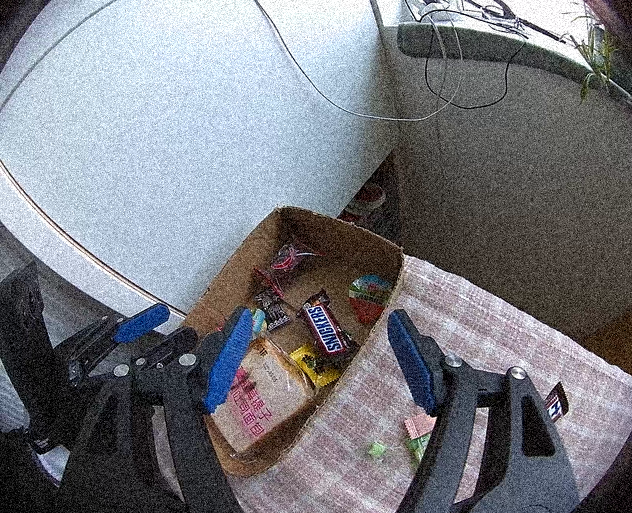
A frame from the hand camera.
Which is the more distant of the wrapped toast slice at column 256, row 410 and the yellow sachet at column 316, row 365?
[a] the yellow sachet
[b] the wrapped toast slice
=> [a]
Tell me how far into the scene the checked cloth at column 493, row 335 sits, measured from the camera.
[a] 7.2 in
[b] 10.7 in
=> [a]
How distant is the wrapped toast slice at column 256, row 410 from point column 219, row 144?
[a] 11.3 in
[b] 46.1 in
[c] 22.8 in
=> [a]
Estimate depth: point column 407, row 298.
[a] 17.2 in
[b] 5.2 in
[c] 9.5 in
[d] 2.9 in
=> [c]
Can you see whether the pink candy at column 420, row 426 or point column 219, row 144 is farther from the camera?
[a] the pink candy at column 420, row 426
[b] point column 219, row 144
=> [b]
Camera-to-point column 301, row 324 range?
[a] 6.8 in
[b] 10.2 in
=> [b]
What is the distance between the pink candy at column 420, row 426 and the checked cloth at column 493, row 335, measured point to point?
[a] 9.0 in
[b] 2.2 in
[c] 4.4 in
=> [c]
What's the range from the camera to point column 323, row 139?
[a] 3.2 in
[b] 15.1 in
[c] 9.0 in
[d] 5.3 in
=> [b]
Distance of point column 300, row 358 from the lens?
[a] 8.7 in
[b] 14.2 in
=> [a]
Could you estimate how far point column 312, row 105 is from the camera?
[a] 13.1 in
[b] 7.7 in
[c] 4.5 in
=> [a]
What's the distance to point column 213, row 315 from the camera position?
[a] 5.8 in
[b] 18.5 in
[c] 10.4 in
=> [c]
